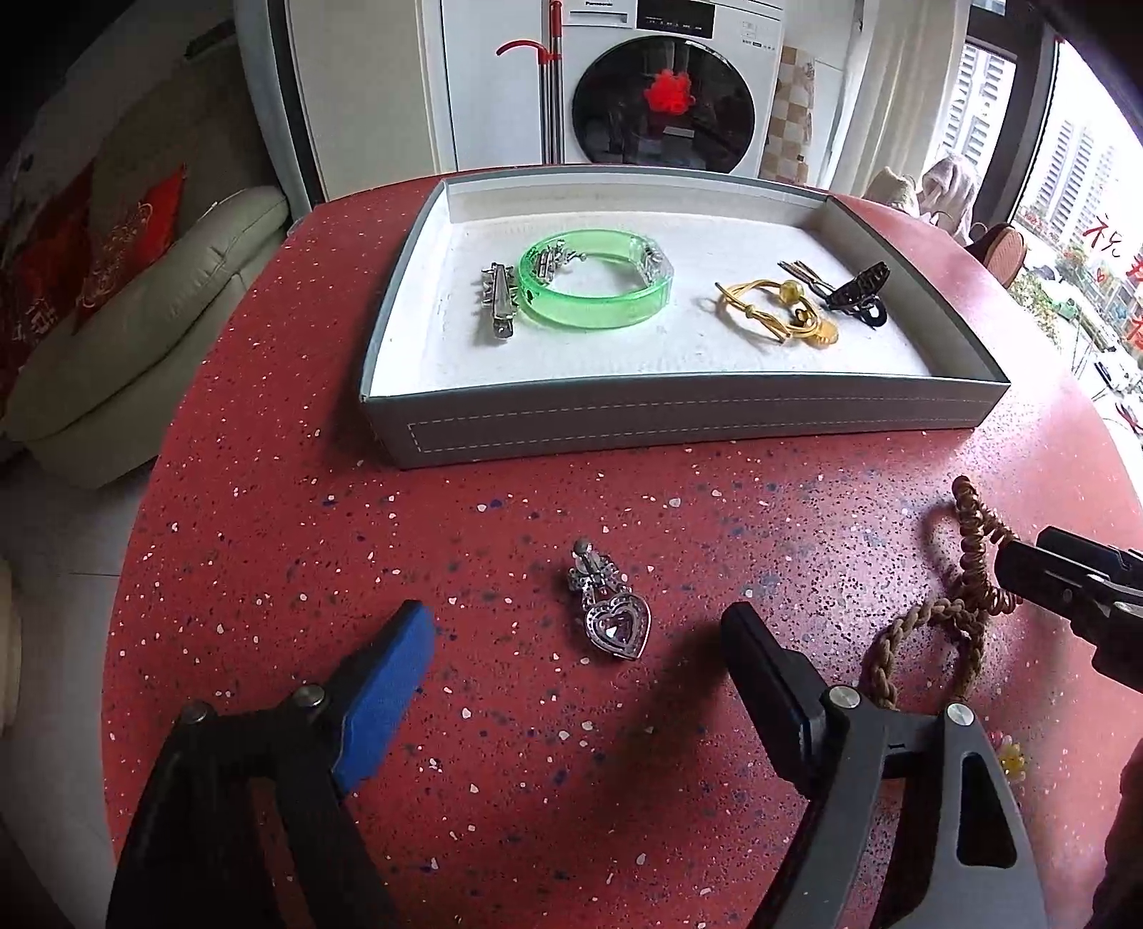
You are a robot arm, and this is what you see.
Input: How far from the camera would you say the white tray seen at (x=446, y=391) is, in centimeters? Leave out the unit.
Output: 12.0
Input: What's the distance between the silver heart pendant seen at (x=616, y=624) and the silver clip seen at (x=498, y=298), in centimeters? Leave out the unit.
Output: 14.6
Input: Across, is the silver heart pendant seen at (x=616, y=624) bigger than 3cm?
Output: No
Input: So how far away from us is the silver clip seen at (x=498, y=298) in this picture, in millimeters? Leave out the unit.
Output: 183
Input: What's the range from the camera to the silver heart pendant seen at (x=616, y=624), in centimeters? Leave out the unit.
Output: 11.8
